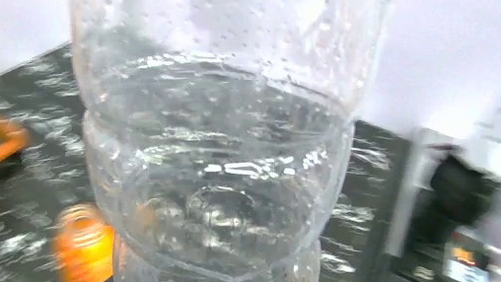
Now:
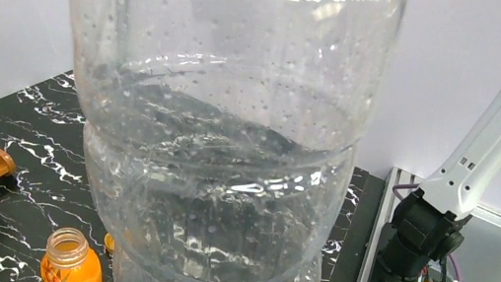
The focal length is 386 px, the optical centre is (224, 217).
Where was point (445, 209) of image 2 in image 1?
[489, 171]
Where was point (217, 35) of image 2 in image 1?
moved
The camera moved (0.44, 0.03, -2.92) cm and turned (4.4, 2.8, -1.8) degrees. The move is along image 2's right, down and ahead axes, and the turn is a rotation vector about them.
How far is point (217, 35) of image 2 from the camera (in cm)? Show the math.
In image 1: it moved, so can't triangulate
Depth ≈ 7.0 cm
